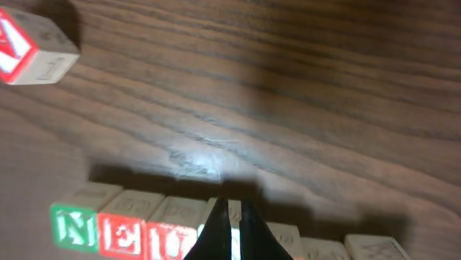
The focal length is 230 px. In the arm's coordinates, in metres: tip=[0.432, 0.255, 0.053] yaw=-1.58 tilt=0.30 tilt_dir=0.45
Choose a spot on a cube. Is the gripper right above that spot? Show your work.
Cube: at (39, 53)
Going straight down, the gripper lands at: (240, 169)
Error right in the picture: about -0.103 m
Error up in the picture: about 0.069 m
Picture right, in the arm's axes = (cos(yaw), sin(yaw)) = (cos(-1.58), sin(-1.58)) = (-0.009, -1.000)
Picture up, in the arm's axes = (-sin(yaw), cos(yaw)) = (1.000, -0.009)
Move = error right * picture right + error up * picture up = -0.103 * (-0.009, -1.000) + 0.069 * (1.000, -0.009) = (0.070, 0.102) m
Goal = tip + move = (0.432, 0.255) + (0.070, 0.102) = (0.502, 0.357) m
Distance to move = sqrt(0.070^2 + 0.102^2) = 0.124 m
Lined up (within 0.02 m)? 0.124 >= 0.02, so no
